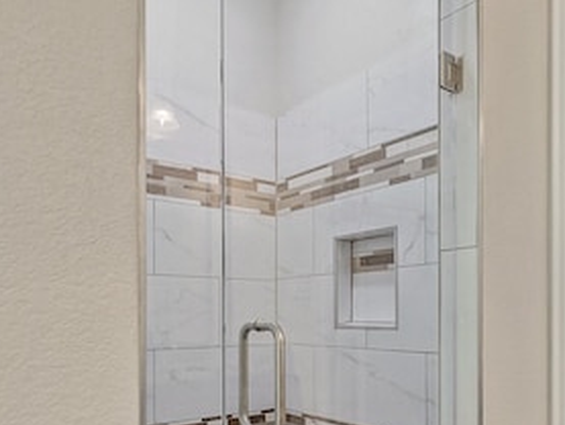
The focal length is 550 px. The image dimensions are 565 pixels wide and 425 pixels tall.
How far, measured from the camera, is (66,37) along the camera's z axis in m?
0.82

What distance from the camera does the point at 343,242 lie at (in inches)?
85.7

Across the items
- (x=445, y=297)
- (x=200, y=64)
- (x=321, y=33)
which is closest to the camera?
(x=445, y=297)

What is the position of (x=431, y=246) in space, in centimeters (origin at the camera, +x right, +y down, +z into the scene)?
(49, 12, 181)

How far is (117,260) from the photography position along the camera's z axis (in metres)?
0.82

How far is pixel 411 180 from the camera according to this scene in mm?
1936

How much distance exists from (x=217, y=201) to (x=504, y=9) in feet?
3.55

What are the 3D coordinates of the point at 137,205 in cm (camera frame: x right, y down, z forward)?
(-22, 0, 85)

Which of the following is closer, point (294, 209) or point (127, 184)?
point (127, 184)

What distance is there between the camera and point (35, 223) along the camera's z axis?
2.48 feet

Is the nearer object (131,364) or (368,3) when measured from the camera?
(131,364)

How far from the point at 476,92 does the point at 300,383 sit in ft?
4.21

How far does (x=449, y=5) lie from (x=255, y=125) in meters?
0.94

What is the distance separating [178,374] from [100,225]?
1.05 metres

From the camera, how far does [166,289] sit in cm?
170

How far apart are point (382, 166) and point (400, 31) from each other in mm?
454

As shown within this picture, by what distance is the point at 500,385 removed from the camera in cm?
135

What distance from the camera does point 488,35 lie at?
57.8 inches

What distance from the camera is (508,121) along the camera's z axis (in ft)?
4.90

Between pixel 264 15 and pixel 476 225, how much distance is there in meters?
1.32

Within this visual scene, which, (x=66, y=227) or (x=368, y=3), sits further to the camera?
(x=368, y=3)

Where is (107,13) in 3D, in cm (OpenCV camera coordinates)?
(-25, -28, 87)

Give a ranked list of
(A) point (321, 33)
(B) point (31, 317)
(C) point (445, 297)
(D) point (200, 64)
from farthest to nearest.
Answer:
(A) point (321, 33)
(D) point (200, 64)
(C) point (445, 297)
(B) point (31, 317)
